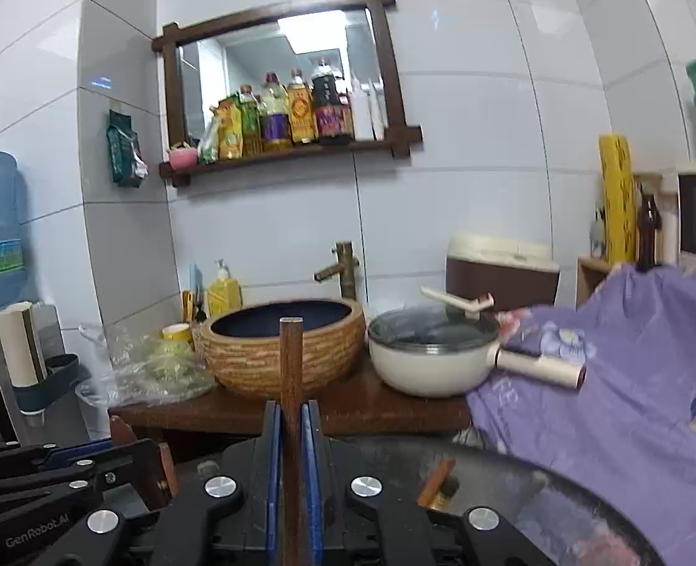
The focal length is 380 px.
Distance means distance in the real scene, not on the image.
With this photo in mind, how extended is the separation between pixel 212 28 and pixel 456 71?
29.81 inches

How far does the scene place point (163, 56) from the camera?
3.289 ft

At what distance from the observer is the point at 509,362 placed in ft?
2.18

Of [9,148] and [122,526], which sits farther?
[9,148]

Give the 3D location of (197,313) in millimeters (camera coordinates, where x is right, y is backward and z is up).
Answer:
(-429, -1032, -83)

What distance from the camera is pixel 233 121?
38.18 inches

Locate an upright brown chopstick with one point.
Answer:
(291, 359)

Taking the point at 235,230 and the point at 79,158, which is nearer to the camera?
the point at 79,158

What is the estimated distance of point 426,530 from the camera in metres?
0.06

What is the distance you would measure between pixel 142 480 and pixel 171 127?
1.16 meters

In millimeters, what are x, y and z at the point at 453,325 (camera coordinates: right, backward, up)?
(220, -767, -84)

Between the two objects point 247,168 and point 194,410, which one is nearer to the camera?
point 194,410

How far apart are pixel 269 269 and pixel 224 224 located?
19.6 centimetres

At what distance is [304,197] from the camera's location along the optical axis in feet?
3.57

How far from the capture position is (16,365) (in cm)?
55.2

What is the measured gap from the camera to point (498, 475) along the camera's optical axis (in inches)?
18.70

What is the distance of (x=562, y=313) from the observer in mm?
793

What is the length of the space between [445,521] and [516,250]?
0.91 metres
